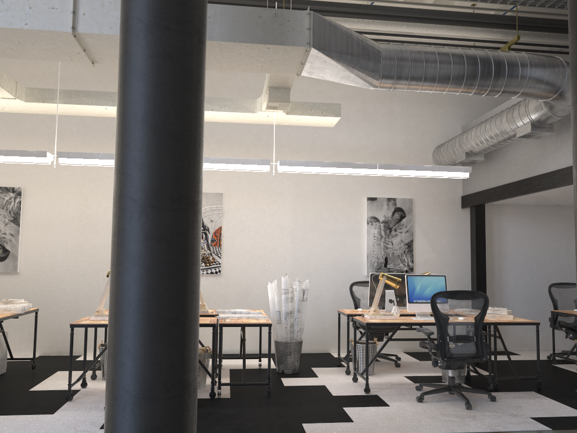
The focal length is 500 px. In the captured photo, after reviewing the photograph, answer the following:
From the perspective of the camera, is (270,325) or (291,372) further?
(291,372)

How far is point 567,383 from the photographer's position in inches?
222

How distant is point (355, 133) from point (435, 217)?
5.92 feet

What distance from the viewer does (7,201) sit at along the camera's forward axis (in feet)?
22.8

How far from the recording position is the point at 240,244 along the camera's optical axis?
735 cm

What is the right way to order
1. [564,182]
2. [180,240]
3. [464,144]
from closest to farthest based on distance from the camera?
1. [180,240]
2. [564,182]
3. [464,144]

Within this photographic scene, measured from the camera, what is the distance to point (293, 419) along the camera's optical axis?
13.9 feet

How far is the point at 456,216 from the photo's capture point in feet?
25.6

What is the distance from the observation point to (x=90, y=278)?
706cm

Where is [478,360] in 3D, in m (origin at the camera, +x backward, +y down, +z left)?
(-4.73, 1.29, -1.80)

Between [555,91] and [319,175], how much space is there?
3.72 meters

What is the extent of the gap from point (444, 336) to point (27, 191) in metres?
5.85

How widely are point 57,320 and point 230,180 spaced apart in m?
3.12

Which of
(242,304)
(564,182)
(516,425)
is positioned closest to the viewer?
(516,425)

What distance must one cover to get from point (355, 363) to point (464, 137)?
3.39 m

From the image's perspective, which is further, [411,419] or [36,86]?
[36,86]

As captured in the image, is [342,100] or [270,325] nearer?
[270,325]

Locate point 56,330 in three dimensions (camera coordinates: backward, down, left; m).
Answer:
(-6.95, 1.48, 3.23)

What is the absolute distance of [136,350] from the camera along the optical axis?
2736 millimetres

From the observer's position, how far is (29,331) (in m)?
6.91

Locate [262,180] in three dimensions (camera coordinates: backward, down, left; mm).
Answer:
(-7461, -658, 383)

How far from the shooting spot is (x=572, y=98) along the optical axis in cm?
355

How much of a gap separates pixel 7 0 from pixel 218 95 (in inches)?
156
